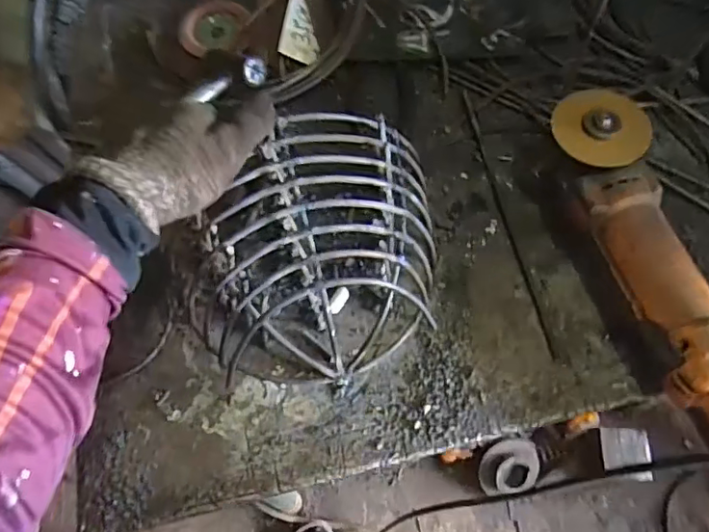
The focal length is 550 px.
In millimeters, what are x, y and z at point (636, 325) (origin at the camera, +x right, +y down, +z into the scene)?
(217, 46, 428)

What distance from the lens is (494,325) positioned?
0.470 m

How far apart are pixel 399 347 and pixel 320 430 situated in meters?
0.093

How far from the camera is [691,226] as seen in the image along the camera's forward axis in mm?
500

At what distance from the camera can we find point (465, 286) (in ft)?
1.597

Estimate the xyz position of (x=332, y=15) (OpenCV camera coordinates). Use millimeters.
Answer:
(-24, -274, 609)

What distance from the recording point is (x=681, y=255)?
42.2 centimetres

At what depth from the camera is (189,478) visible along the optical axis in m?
0.411

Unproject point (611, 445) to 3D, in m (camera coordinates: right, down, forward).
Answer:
(0.541, 0.378, 1.168)

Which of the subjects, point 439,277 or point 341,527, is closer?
point 439,277

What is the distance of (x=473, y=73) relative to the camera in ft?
1.908

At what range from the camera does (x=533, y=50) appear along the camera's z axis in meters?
0.583

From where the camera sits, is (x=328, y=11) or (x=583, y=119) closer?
(x=583, y=119)

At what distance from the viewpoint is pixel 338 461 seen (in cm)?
41.6

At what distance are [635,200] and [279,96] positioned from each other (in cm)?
34.3

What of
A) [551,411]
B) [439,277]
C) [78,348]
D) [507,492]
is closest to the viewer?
[78,348]

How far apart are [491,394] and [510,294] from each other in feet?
0.301

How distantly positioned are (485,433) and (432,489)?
86.6 centimetres

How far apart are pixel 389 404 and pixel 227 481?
0.440 feet

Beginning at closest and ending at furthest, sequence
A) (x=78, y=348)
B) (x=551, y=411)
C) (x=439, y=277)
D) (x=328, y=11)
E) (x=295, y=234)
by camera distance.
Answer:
1. (x=78, y=348)
2. (x=295, y=234)
3. (x=551, y=411)
4. (x=439, y=277)
5. (x=328, y=11)

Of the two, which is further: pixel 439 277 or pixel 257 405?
pixel 439 277

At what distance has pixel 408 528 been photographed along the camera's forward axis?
118.6 cm

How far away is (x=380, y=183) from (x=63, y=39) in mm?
402
